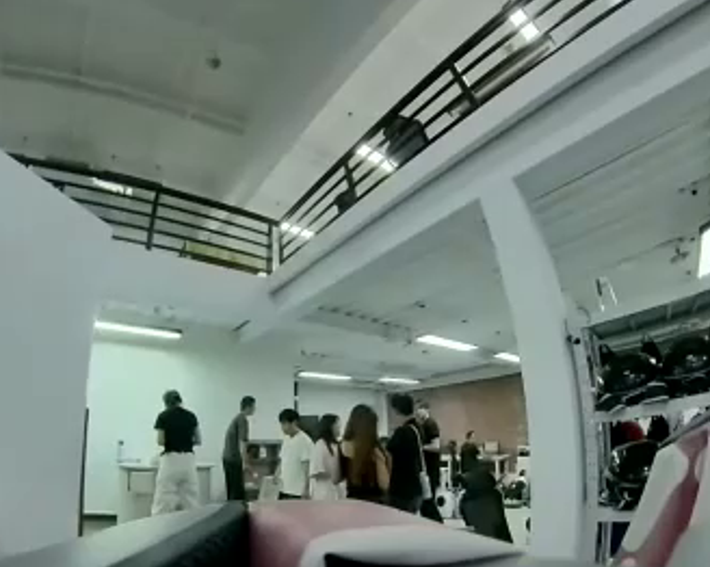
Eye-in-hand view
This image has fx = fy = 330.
* **point [304, 267] depth value:** 3.1 m
* **camera-to-point [1, 399] distance:** 0.7 m
* **point [256, 418] ↔ point [304, 267] distance:** 2.4 m
* **foreground pick, point [256, 418] vs point [206, 427]:** point [206, 427]
* **point [200, 165] observed depth:** 5.6 m
* **point [477, 526] camera range:** 1.9 m
* **distance from point [1, 399] to point [206, 427]:** 3.2 m
* **spatial distance point [477, 526] to point [128, 72]:** 6.4 m
